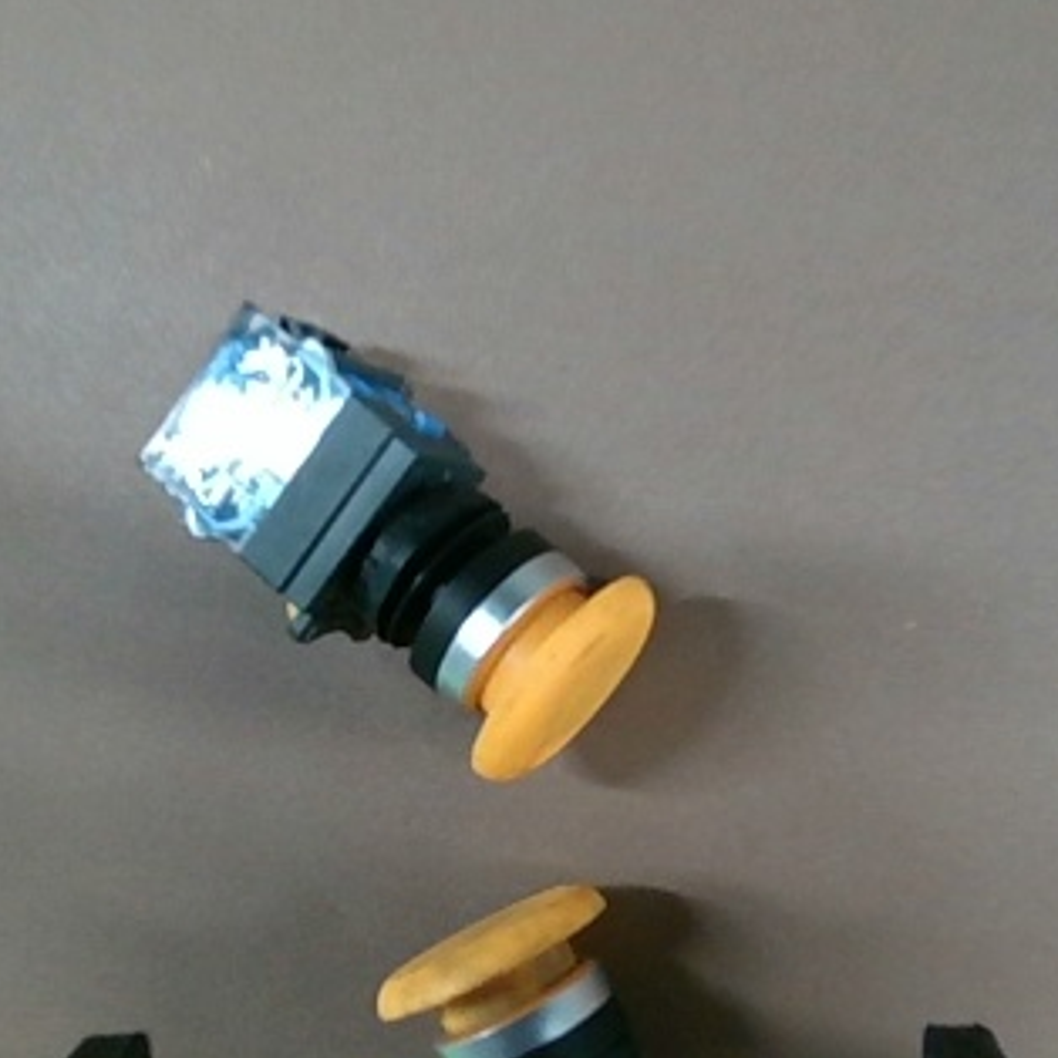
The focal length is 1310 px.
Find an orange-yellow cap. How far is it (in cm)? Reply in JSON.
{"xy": [564, 658], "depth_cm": 18.4}
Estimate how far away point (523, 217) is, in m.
0.221
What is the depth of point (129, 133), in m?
0.240
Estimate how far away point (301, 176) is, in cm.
23.1
